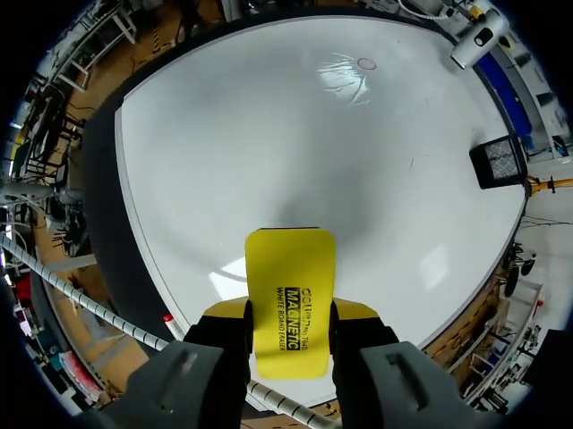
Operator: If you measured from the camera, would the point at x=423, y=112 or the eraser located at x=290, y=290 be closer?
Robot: The nearer one is the eraser located at x=290, y=290.
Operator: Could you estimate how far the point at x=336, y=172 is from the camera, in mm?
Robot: 185 mm.
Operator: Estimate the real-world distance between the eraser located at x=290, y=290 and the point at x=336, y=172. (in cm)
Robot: The distance is about 13.2 cm.
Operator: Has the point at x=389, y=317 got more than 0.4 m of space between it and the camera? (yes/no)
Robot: No
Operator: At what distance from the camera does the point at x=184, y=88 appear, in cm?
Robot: Somewhere near 17.8 cm.
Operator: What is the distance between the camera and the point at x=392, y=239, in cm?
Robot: 18.7 cm or so.
